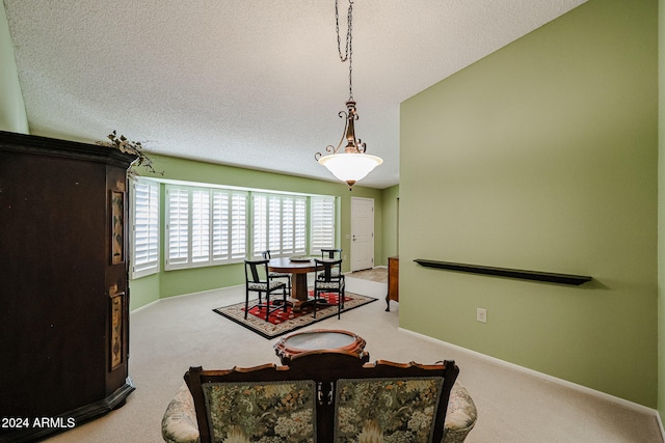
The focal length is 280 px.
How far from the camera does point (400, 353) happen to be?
9.56 ft

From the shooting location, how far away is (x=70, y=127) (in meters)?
3.63

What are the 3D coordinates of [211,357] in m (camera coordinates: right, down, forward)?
(-1.22, 1.37, 2.82)

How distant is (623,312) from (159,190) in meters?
5.98

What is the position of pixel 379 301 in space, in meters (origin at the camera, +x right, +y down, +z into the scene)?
(0.83, 1.40, 4.90)

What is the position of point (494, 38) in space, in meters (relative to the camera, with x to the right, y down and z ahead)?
(1.46, -1.65, 2.54)

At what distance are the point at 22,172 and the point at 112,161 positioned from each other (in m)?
0.45

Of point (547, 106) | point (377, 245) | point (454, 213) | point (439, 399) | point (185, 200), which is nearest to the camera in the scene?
point (439, 399)

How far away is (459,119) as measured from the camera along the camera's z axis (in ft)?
9.86

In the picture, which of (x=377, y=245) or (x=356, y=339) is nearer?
(x=356, y=339)

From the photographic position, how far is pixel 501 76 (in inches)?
106

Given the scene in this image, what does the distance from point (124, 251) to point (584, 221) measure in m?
3.65

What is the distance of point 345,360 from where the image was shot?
1009mm

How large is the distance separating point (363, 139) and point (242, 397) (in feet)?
13.6

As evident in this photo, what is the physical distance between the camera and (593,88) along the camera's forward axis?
7.19 feet

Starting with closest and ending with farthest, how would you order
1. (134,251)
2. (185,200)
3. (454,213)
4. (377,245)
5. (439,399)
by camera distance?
(439,399)
(454,213)
(134,251)
(185,200)
(377,245)

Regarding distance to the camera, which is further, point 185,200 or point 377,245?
point 377,245

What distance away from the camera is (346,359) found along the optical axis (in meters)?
1.01

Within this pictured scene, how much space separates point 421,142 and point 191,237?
433 centimetres

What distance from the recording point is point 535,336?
97.0 inches

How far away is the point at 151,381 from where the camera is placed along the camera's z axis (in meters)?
2.41

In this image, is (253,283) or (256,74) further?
(253,283)

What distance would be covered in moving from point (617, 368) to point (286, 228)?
5803 millimetres
